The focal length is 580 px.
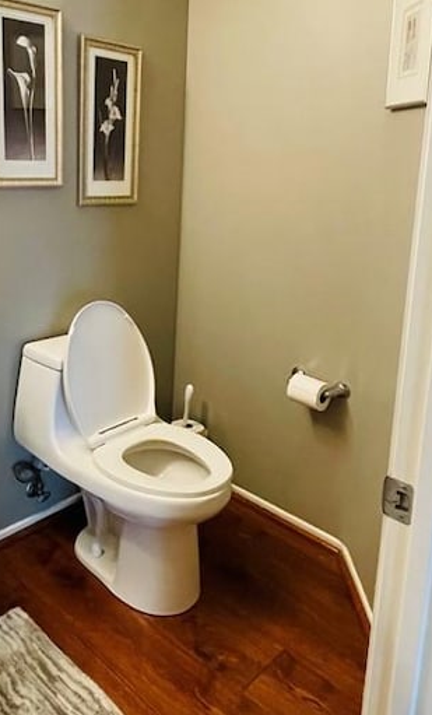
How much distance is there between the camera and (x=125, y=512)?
66.8 inches

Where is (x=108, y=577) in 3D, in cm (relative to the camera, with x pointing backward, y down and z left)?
(-193, 67, 35)

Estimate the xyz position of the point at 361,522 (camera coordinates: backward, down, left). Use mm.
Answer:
(-2006, 487, -430)

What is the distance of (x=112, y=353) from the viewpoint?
1.98 metres

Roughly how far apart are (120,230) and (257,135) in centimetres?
61

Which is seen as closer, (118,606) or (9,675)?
(9,675)

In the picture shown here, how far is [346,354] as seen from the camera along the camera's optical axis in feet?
6.58

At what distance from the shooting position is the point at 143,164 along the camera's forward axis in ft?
7.00

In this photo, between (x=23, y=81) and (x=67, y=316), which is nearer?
(x=23, y=81)

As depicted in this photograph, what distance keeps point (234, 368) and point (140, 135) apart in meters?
0.97

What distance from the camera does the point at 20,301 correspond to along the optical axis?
1849 mm

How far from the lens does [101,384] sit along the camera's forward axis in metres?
1.94

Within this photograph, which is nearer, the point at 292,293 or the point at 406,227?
the point at 406,227

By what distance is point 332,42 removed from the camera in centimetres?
180

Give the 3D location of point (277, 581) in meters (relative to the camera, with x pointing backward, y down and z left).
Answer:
(-2.07, 0.70, -0.18)

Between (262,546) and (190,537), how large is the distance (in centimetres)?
49

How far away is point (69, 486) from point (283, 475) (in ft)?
2.64

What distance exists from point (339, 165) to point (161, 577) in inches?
54.0

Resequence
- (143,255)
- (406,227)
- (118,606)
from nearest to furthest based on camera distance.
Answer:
(406,227) → (118,606) → (143,255)

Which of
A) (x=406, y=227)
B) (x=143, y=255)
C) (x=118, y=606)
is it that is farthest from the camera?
(x=143, y=255)

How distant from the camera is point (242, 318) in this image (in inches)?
90.1

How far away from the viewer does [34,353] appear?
6.08 feet

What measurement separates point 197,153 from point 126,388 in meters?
0.98
